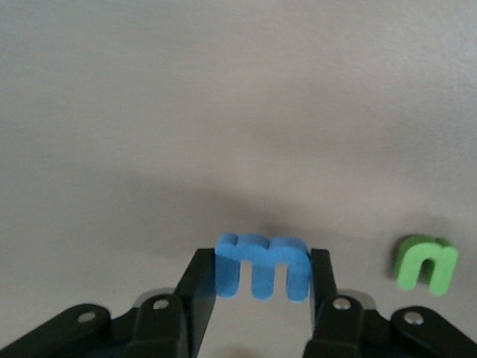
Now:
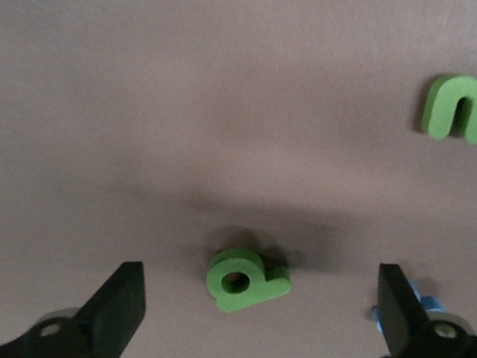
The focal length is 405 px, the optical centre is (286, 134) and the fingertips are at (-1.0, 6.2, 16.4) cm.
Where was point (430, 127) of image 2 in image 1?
[399, 280]
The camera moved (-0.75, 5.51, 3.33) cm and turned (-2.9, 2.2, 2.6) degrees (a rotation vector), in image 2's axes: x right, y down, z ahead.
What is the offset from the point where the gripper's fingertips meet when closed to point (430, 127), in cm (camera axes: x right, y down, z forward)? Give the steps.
Match in image 1: (399, 280)
Lens distortion: small
With the camera's turn undone = (399, 280) rotated by (2.9, -2.2, -2.6) degrees = (387, 251)
Disparity in y = 251 - 127 = 124 px
Pixels from centre = 251 - 134 = 117 px
Depth = (focal length · move down - pixels from centre · move ahead) / disparity = (405 · 5.51 - 117 · 3.33) / 124 = (2231.55 - 389.61) / 124 = 1841.94 / 124 = 14.9 cm
Right of the camera = (x - centre x) · depth / focal length = (430 - 286) · 14.9 / 405 = 5.3 cm
Down from the camera = (y - centre y) · depth / focal length = (127 - 134) · 14.9 / 405 = -0.3 cm
From the fingertips = (right, down, depth) - fingertips = (5.3, -0.3, 14.9) - (-1.0, 6.2, 16.4) = (6.3, -6.5, -1.5) cm
Between the fingers? no
